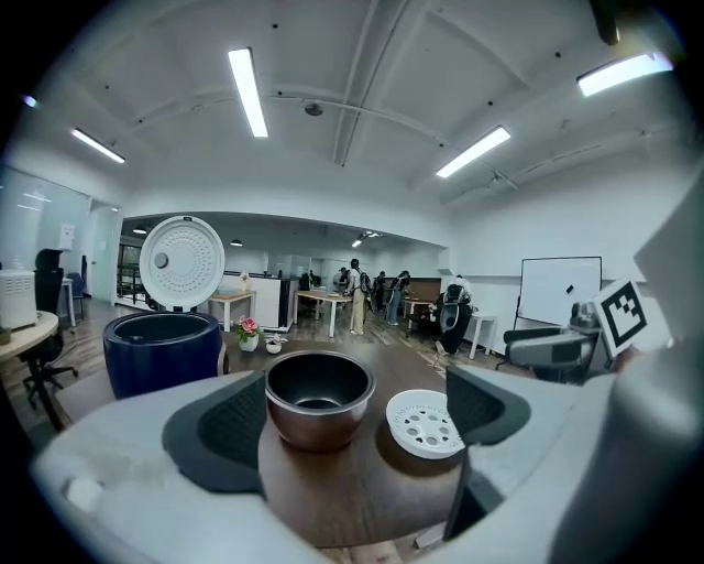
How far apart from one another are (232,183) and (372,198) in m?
2.743

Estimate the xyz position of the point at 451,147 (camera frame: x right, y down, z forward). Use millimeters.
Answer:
(1402, -2141, 1868)

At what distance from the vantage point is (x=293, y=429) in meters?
0.213

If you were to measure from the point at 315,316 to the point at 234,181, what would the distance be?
3.587 meters

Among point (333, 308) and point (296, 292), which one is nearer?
point (333, 308)

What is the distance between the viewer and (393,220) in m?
3.191

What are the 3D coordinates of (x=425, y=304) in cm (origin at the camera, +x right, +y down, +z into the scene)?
(171.1, 42.5, 411.5)

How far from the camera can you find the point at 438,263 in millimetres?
3829

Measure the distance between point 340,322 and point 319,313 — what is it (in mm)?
875

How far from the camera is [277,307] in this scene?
273.3cm

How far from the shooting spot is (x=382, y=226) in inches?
123.80

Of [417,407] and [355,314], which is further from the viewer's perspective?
[355,314]

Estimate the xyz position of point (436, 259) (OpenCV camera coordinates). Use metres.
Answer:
(2.047, -0.764, 4.142)

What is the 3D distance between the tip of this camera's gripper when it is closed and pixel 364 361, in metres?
0.630

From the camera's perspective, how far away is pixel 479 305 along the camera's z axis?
9.439ft

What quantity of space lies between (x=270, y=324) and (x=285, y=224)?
11.116 ft

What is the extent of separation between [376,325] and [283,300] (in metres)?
2.387

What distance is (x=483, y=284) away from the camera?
9.217 ft

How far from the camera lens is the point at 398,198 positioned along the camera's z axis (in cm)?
318.2

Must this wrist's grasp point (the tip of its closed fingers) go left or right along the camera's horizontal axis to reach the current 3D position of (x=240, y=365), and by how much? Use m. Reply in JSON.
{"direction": "left", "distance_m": 0.436}

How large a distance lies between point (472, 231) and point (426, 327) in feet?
7.552

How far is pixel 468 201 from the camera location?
294.4cm

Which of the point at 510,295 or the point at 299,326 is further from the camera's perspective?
the point at 299,326

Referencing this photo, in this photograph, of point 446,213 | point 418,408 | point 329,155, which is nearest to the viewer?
point 418,408

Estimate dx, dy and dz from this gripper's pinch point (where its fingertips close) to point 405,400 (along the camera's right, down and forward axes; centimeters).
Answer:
(12.1, 26.0, 29.4)

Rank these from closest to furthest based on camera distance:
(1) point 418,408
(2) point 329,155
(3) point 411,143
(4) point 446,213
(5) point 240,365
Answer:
1. (1) point 418,408
2. (5) point 240,365
3. (3) point 411,143
4. (2) point 329,155
5. (4) point 446,213

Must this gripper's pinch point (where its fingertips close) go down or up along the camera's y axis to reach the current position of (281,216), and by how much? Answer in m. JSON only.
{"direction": "up", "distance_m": 1.356}
